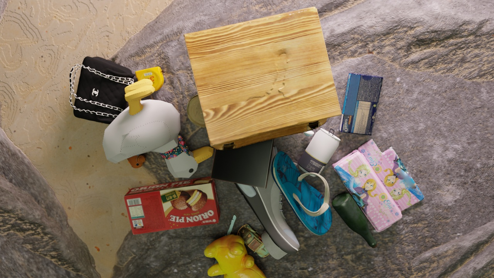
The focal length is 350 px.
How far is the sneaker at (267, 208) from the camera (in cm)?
89.0
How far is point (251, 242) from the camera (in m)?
0.95
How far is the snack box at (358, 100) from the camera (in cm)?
89.4
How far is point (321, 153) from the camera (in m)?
0.87
